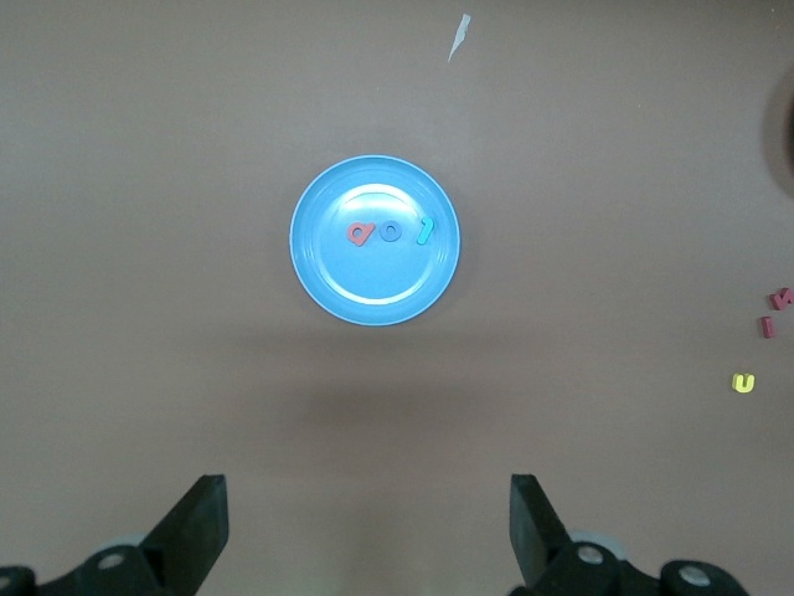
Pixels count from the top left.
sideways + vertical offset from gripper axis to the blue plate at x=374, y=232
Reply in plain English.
Go 0.023 m left and 0.110 m up.
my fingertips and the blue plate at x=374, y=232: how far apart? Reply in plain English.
That's about 0.439 m.
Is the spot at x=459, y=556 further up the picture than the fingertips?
No.
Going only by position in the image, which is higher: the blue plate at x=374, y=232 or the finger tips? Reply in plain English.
The blue plate at x=374, y=232 is higher in the image.
